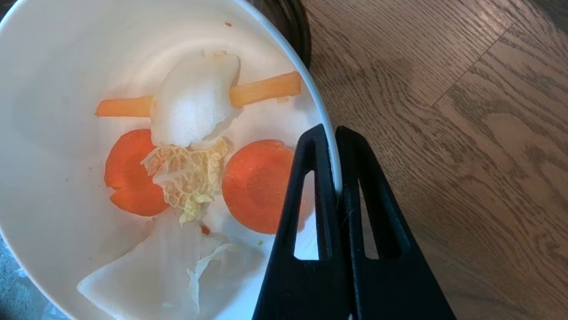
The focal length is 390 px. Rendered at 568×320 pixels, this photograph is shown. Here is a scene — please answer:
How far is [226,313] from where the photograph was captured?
0.145 meters

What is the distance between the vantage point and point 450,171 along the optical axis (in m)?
0.502

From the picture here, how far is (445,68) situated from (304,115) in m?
0.385

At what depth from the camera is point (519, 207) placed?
0.496 m

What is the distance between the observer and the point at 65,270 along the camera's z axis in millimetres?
144

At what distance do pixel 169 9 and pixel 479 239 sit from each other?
52.9 centimetres

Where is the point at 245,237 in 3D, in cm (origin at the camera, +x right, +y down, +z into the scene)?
(-1.6, 3.1, 15.9)

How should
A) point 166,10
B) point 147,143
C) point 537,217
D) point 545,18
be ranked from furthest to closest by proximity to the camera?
point 537,217 > point 545,18 > point 147,143 > point 166,10

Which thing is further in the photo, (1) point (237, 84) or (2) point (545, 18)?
(2) point (545, 18)

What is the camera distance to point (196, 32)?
0.446ft

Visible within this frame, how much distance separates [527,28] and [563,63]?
0.193 feet

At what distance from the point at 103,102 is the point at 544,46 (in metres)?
0.466

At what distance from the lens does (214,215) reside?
160 mm

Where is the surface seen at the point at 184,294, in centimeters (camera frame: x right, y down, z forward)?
(-3.7, 5.0, 14.7)

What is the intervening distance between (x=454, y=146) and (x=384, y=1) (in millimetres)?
201

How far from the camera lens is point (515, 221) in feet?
1.656

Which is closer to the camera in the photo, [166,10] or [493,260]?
[166,10]

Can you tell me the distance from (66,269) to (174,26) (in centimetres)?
9.5

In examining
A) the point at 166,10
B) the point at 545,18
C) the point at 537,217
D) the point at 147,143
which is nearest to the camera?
the point at 166,10

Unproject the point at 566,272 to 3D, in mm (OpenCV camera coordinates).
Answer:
(387, 154, 514)

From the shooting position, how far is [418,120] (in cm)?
48.8

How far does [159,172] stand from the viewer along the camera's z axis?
150 mm

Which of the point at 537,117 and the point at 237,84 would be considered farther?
the point at 537,117
